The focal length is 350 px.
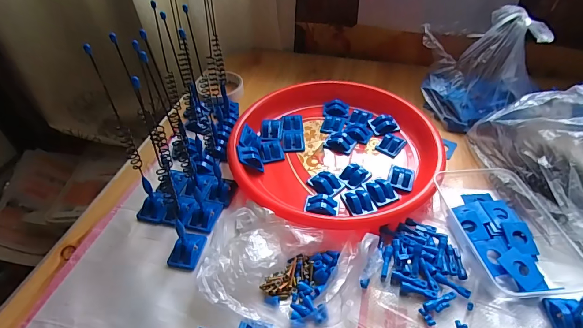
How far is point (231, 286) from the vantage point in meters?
0.361

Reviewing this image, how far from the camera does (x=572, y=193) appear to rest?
401 mm

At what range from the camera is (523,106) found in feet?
1.567

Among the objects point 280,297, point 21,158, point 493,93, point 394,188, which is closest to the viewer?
point 280,297

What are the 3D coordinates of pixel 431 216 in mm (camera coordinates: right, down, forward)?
(180, 68, 453)

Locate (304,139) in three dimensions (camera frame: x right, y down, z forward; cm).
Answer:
(2.1, -3.9, 55.6)

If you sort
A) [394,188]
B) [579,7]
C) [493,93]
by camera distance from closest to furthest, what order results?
[394,188] → [493,93] → [579,7]

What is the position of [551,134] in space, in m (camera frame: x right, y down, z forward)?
(0.321, -0.036, 0.433)

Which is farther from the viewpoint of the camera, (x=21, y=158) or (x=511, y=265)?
(x=21, y=158)

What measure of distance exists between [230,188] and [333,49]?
444 millimetres

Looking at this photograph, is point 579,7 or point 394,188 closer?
point 394,188

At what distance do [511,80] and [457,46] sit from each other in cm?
12.6

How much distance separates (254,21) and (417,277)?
23.76 inches

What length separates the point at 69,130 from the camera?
3.357 ft

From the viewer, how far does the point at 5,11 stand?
0.836 metres

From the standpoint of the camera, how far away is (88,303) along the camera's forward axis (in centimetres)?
37.4

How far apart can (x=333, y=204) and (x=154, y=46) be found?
2.142 ft

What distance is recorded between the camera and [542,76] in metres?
0.725

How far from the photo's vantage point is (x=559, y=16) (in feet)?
2.073

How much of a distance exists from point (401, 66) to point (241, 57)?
13.59 inches

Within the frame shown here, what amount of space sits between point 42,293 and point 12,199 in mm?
823

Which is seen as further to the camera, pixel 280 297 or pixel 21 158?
pixel 21 158

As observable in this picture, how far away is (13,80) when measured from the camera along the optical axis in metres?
1.031
